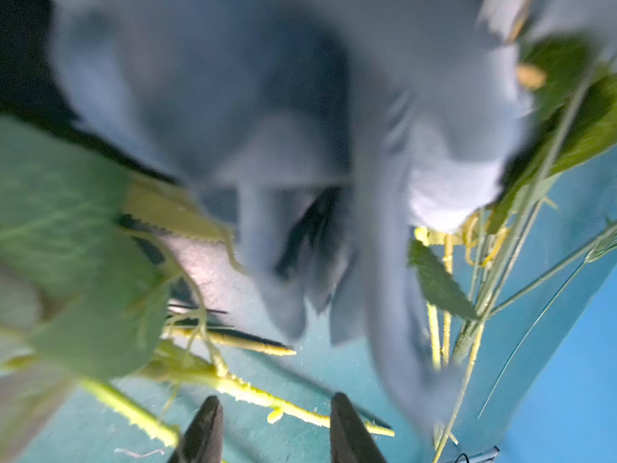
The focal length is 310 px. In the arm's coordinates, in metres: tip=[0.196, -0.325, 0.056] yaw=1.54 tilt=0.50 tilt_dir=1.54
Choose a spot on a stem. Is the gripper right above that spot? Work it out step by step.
Stem: pixel (261, 395)
Where the gripper would land: (225, 309)
Error right in the picture ≈ 0.015 m
Error up in the picture ≈ -0.059 m
Picture right, in the arm's axes = (cos(yaw), sin(yaw)) = (cos(1.54), sin(1.54)) = (0.031, 1.000)
Picture up, in the arm's axes = (-sin(yaw), cos(yaw)) = (-1.000, 0.031)
Move = error right × picture right + error up × picture up = 0.015 × (0.031, 1.000) + (-0.059) × (-1.000, 0.031) = (0.059, 0.013) m
Goal = tip + move = (0.196, -0.325) + (0.059, 0.013) = (0.255, -0.312) m
Length of the move = √(0.059² + 0.013²) = 0.060 m
Lined up (within 0.02 m)? 0.060 ≥ 0.02, so no
